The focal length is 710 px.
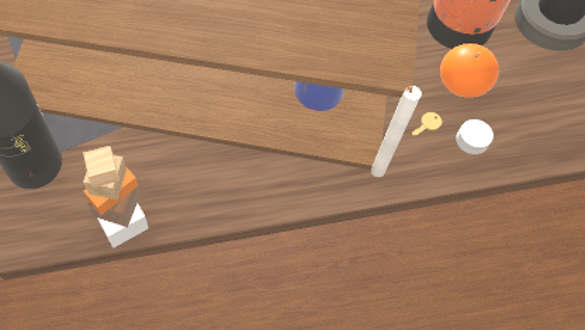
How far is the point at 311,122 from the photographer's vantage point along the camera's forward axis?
0.938 m

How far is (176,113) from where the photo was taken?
92.8cm

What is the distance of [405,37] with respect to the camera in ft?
2.559

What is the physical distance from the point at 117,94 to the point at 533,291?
1008 mm

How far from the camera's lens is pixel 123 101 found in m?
0.929

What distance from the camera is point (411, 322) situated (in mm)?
1509

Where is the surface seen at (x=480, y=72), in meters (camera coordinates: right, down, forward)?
(0.231, -0.118, 0.932)

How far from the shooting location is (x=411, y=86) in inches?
29.71

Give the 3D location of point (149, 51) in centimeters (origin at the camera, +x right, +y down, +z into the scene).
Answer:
(-15.5, -12.4, 75.0)

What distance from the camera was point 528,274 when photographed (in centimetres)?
157.2

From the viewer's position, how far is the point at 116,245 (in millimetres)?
855
